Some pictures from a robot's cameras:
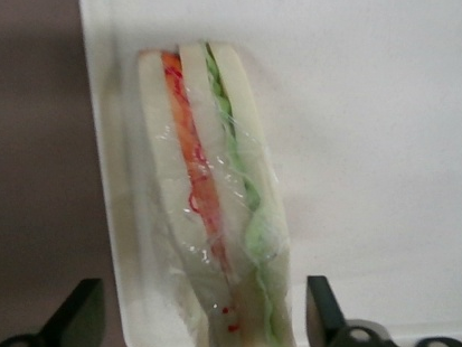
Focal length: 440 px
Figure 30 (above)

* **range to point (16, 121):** 23.3 cm
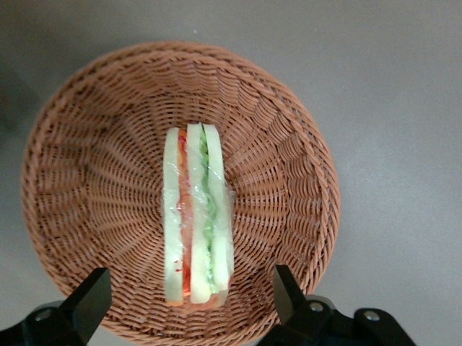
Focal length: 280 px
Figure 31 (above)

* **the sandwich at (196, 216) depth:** 21.8 cm
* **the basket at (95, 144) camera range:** 28.8 cm
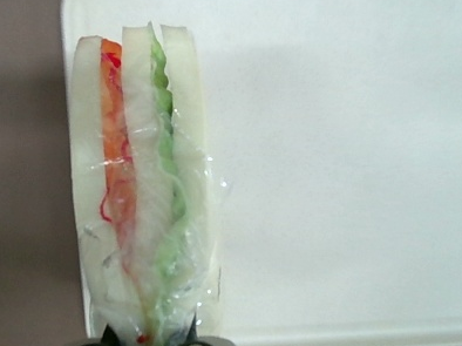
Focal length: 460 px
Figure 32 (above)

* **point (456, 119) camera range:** 31.5 cm
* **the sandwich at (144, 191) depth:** 13.5 cm
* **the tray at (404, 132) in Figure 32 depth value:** 31.3 cm
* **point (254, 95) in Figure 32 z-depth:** 29.1 cm
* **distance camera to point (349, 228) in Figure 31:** 29.7 cm
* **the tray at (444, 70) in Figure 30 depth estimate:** 22.5 cm
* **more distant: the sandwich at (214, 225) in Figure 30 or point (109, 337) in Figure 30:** point (109, 337) in Figure 30
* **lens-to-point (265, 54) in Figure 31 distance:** 27.0 cm
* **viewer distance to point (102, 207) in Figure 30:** 25.3 cm
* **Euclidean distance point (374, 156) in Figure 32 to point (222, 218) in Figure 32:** 11.3 cm
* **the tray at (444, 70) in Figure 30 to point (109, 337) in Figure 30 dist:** 25.8 cm
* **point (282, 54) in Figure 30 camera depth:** 22.1 cm
